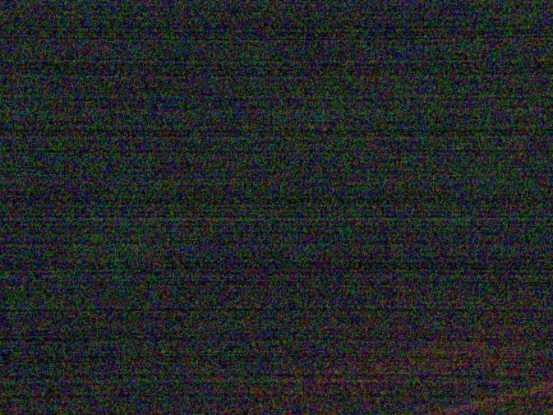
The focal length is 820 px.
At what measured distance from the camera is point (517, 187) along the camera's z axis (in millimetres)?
14395

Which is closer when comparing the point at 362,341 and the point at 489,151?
the point at 362,341

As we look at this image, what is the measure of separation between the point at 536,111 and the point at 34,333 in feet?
35.5

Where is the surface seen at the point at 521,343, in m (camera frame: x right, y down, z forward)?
(2.59, 1.39, 8.68)

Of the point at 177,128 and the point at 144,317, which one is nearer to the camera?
the point at 144,317

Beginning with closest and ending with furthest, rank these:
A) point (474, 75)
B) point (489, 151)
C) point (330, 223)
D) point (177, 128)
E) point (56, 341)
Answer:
1. point (56, 341)
2. point (177, 128)
3. point (330, 223)
4. point (489, 151)
5. point (474, 75)

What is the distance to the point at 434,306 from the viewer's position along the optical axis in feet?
30.9

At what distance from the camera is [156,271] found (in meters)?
10.0

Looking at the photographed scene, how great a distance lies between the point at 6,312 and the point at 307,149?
16.7 ft

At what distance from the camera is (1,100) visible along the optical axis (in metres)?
7.52

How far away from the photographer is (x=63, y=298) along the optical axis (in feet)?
23.5

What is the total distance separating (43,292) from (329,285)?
371 centimetres

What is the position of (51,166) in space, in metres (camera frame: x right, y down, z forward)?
(-2.20, -0.39, 7.92)

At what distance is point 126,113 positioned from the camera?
349 inches

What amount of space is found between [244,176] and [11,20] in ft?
9.83

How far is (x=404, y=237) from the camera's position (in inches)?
513

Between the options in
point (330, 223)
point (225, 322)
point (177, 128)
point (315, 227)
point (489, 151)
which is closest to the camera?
point (225, 322)

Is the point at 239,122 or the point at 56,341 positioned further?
the point at 239,122

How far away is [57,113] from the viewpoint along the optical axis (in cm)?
813

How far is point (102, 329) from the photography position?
23.8ft

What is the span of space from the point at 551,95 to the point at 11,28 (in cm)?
1040

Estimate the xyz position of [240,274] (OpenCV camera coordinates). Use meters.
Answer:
(-0.46, 0.81, 10.22)

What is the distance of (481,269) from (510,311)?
365 cm
